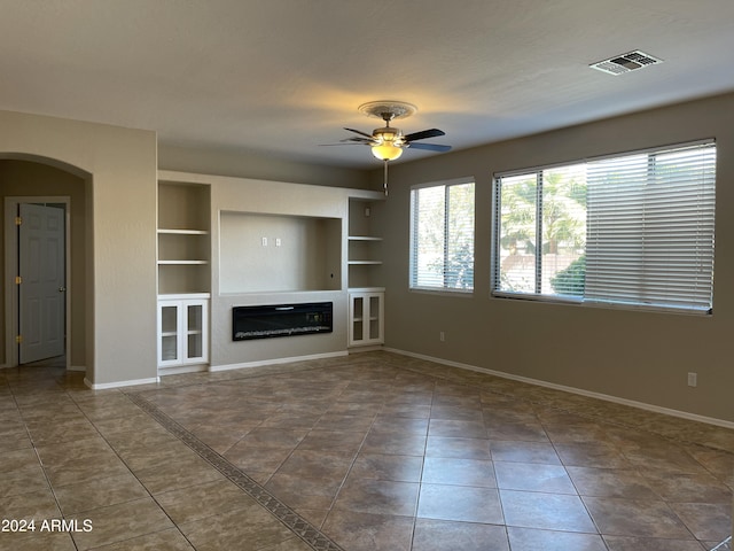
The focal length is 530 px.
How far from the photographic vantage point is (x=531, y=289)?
602cm

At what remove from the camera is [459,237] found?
689 cm

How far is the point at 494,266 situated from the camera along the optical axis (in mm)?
6398

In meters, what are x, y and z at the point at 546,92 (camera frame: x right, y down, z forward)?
(1.48, -1.50, 4.34)

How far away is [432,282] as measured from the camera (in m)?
7.29

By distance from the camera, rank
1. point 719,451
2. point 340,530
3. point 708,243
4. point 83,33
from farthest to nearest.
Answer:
point 708,243, point 719,451, point 83,33, point 340,530

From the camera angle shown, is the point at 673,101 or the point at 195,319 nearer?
the point at 673,101

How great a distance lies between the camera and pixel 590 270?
540 cm

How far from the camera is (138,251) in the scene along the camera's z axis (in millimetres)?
5707

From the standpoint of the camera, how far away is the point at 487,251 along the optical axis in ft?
21.1

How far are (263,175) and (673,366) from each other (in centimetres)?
536

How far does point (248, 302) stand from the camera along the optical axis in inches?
264

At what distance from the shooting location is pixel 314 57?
360 cm

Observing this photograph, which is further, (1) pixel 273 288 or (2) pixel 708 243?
(1) pixel 273 288

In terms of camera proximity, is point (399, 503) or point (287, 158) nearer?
point (399, 503)

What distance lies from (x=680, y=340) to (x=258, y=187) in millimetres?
4965

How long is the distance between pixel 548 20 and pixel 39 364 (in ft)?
23.1

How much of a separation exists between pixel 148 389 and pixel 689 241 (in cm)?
542

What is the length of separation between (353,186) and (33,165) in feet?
14.0

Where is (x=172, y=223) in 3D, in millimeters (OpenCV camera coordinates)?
(-2460, -660, 6676)

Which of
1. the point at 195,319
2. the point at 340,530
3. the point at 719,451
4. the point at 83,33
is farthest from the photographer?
the point at 195,319

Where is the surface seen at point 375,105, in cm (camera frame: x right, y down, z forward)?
(8, -149, 463)

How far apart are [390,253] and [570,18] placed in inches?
200
